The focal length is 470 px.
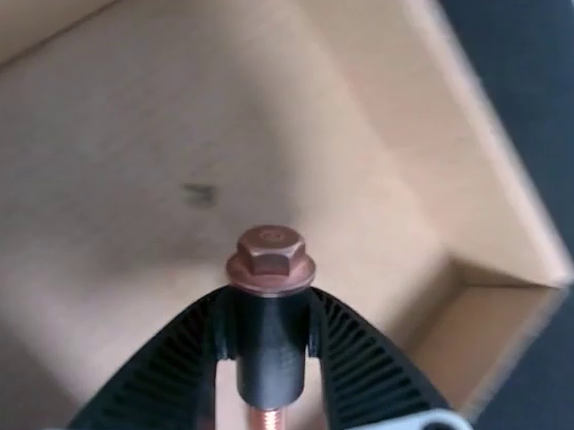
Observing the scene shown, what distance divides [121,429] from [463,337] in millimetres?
143

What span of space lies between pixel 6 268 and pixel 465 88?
5.77 inches

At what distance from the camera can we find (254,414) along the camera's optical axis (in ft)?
0.429

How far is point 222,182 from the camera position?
0.158 meters

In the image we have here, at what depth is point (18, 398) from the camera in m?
0.134

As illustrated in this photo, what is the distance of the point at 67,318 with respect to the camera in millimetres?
140

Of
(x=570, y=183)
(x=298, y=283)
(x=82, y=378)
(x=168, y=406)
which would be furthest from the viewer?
(x=570, y=183)

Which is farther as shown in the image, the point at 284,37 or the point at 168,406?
the point at 284,37

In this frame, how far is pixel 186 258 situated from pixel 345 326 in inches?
2.51

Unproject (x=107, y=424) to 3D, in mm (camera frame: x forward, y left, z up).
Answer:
(80, 30, -35)

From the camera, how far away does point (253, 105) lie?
16.3 centimetres

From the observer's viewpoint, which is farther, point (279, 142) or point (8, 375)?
point (279, 142)

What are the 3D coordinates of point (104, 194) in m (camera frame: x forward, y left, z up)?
(0.141, 0.055, 0.006)

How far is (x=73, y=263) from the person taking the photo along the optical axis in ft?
0.458

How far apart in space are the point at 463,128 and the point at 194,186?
0.091m

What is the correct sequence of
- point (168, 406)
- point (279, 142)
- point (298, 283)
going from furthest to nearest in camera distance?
point (279, 142) → point (298, 283) → point (168, 406)

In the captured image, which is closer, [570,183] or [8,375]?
[8,375]

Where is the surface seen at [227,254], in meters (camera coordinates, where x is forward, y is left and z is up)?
(0.159, 0.020, -0.014)

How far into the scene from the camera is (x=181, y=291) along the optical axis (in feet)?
0.499

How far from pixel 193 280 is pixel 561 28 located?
21.0 cm

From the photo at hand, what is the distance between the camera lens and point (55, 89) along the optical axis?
140 mm

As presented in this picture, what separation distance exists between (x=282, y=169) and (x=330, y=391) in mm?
92

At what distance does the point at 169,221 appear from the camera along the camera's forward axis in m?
0.150
